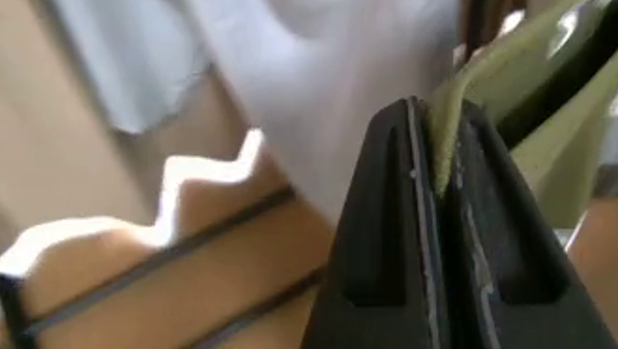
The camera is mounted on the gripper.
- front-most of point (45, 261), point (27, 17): Point (27, 17)
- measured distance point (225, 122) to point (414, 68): 573 millimeters
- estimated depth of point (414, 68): 441 millimeters
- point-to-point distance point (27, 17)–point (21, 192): 353 millimeters
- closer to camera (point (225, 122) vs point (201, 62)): Point (201, 62)
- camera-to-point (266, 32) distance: 554 millimeters
